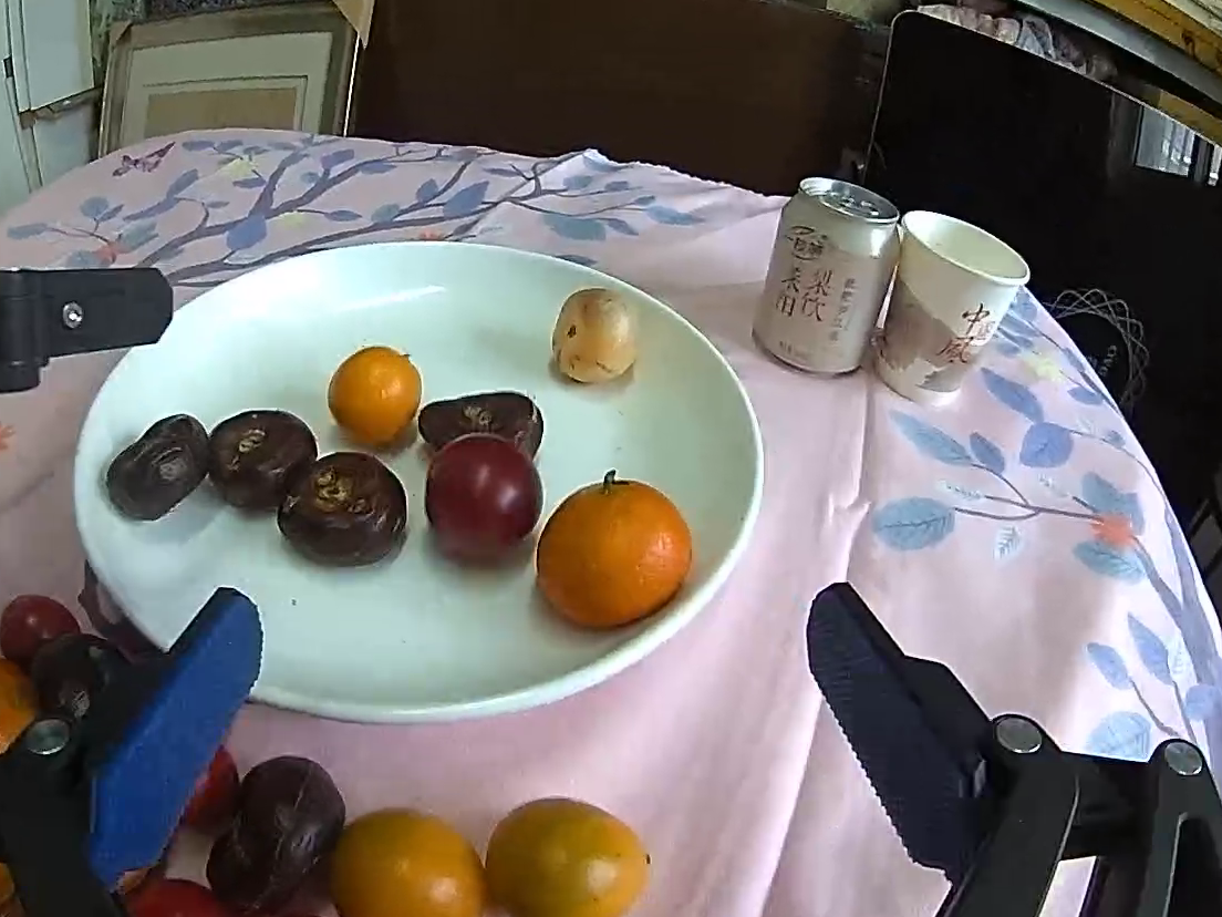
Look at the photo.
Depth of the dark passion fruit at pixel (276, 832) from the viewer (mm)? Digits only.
121

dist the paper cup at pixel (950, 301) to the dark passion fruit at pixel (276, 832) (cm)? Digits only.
33.3

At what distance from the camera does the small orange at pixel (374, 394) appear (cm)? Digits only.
25.0

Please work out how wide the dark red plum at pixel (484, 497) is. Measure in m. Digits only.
0.037

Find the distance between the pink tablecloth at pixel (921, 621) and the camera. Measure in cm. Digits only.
21.0

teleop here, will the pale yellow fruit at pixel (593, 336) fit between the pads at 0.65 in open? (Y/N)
N

